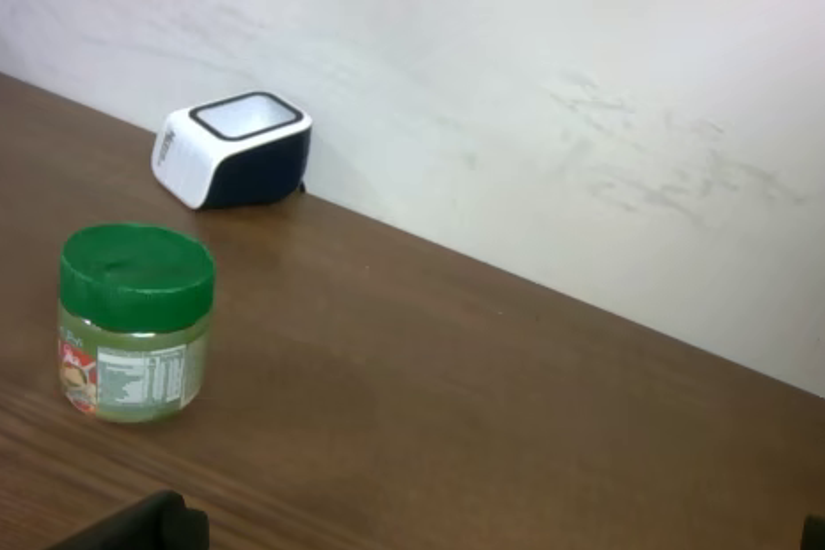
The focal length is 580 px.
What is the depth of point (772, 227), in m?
0.58
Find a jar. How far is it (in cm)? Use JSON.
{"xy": [137, 268], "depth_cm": 26.7}
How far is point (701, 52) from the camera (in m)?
0.52
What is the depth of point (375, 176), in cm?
61.4
